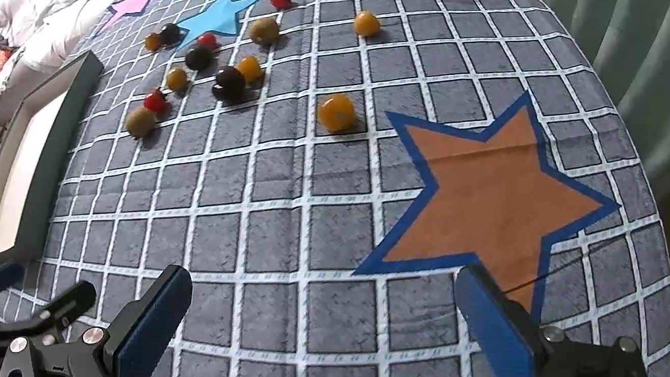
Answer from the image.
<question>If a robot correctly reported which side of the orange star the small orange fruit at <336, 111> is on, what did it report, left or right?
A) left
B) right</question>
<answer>A) left</answer>
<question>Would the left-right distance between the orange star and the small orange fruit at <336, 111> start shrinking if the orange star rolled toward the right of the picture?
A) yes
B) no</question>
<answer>B) no</answer>
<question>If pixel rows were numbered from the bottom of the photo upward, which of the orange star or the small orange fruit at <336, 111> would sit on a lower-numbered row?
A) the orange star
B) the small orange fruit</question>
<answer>A) the orange star</answer>
